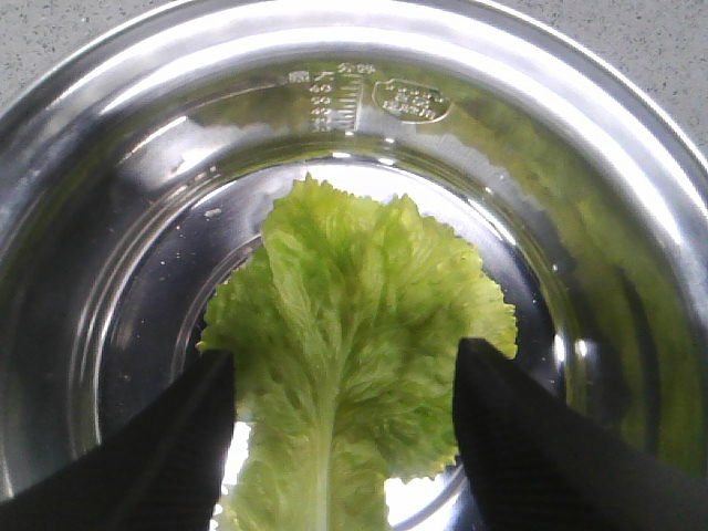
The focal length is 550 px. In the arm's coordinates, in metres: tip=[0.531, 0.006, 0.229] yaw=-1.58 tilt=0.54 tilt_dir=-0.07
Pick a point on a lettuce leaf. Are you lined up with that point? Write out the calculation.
Lettuce leaf: pixel (343, 320)
Spot straight below the gripper: (328, 361)
Error right in the picture ≈ 0.006 m
Error up in the picture ≈ 0.015 m
Picture right, in the arm's axes = (cos(yaw), sin(yaw)) = (cos(-1.58), sin(-1.58)) = (-0.009, -1.000)
Picture up, in the arm's axes = (-sin(yaw), cos(yaw)) = (1.000, -0.009)
Move = error right × picture right + error up × picture up = 0.006 × (-0.009, -1.000) + 0.015 × (1.000, -0.009) = (0.015, -0.006) m
New position = tip + move = (0.531, 0.006) + (0.015, -0.006) = (0.546, 0.000) m
Distance to move = √(0.015² + (-0.006)²) = 0.016 m
Lined up (within 0.02 m)? 0.016 < 0.02, so yes
